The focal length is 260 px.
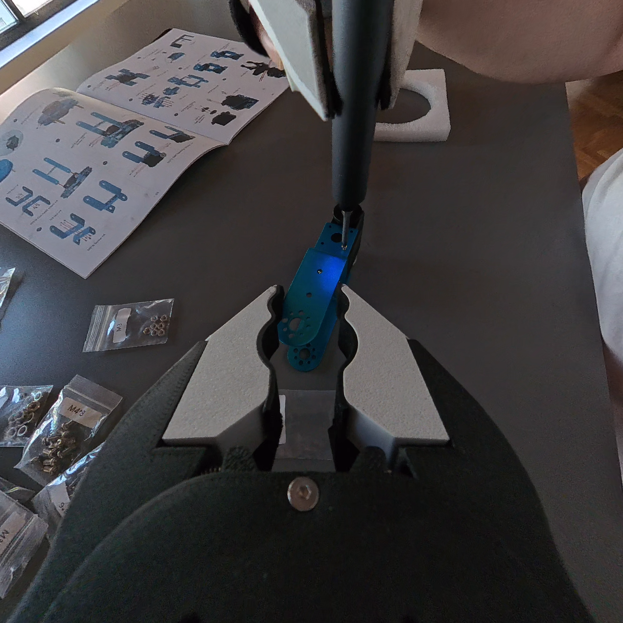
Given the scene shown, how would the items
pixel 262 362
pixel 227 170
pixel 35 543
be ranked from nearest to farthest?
pixel 262 362
pixel 35 543
pixel 227 170

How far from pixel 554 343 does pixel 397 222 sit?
14.7 cm

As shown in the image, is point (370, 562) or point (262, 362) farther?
point (262, 362)

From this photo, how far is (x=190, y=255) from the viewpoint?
237 millimetres

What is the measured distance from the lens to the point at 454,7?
19.7 centimetres

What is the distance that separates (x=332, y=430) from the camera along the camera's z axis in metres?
0.167

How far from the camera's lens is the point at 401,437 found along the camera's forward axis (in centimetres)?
6.3

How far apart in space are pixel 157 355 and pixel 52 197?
23.8cm

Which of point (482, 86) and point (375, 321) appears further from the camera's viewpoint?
point (482, 86)

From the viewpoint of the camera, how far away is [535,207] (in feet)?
0.762

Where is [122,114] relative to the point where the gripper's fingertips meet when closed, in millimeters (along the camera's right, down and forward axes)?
(-233, -230, 171)

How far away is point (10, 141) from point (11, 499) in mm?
408

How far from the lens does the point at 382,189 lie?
10.03 inches

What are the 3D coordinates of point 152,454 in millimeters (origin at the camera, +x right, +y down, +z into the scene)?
(-37, 33, 60)

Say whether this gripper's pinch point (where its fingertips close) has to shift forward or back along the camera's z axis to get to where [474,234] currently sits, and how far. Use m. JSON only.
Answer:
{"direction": "forward", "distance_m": 0.072}

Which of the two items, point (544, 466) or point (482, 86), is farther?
point (482, 86)

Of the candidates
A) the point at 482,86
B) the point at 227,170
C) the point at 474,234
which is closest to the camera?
the point at 474,234

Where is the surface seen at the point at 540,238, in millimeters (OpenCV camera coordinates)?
(192, -61, 219)

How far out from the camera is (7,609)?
14.1cm

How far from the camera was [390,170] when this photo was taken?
266 millimetres

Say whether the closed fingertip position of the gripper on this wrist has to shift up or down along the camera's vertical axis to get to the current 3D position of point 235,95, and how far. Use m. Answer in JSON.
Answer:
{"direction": "up", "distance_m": 0.269}

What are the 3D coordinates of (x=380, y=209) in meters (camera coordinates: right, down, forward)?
(0.064, -0.096, 0.245)

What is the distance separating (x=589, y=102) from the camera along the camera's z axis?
1845 mm

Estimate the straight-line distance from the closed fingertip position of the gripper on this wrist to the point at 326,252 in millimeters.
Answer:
26

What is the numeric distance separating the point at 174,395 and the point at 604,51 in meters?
0.399

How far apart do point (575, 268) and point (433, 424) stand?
0.231 metres

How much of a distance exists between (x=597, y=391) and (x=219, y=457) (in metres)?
0.229
